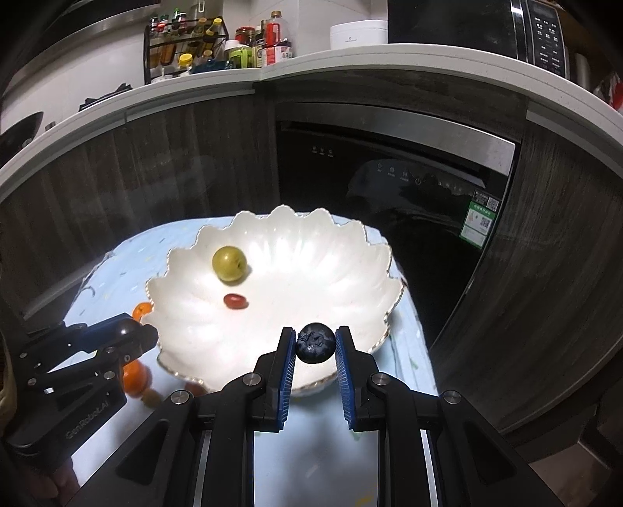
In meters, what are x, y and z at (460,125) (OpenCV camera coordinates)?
(0.208, -0.202, 0.245)

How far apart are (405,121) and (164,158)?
1.826 ft

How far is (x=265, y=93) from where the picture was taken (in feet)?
1.790

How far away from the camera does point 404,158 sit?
355 mm

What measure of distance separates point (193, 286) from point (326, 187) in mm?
392

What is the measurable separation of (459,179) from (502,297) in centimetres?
20.1

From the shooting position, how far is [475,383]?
0.397m

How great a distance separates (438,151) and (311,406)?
14.94 inches

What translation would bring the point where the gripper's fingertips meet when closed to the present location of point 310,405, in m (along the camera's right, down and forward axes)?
(-0.004, 0.090, 0.068)

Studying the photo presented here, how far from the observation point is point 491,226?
0.278 metres

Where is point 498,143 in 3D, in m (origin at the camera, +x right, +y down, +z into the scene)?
(0.246, -0.167, 0.214)

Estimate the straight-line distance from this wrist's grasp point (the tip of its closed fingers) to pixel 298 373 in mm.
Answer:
104

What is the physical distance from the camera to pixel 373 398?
0.069 metres

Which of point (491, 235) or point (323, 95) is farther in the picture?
point (323, 95)

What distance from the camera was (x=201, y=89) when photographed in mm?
433

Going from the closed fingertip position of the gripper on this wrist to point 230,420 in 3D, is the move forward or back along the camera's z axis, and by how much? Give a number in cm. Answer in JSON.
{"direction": "back", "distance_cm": 7.5}

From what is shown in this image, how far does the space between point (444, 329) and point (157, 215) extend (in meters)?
0.758

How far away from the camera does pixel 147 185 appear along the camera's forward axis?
0.483 m

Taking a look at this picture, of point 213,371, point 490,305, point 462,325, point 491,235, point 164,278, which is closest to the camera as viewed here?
point 213,371

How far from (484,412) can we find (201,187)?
948 millimetres

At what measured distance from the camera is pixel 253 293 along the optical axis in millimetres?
307

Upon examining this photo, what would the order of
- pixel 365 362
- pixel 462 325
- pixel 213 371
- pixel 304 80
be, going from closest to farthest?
pixel 365 362
pixel 213 371
pixel 462 325
pixel 304 80

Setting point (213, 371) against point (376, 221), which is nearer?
point (213, 371)

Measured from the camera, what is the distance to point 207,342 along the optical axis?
24.4 centimetres

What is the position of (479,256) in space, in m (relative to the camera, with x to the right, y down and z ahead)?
(0.265, -0.021, 0.315)

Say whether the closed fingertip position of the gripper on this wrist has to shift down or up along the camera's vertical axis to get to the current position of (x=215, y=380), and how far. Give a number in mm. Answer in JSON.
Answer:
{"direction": "down", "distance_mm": 62}

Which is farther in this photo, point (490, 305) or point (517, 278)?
point (490, 305)
